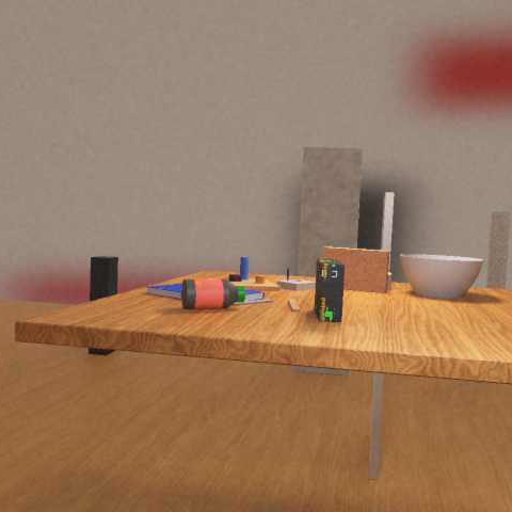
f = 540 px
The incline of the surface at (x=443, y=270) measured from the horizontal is 73°.
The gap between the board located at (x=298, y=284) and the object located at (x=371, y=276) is 4 centimetres.
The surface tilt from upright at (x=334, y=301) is 0°.
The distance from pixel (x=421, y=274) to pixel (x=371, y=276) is 12 centimetres.
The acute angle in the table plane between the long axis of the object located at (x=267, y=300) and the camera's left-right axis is 40°.
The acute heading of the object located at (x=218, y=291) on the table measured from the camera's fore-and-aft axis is 72°.
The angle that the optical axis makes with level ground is 4°.
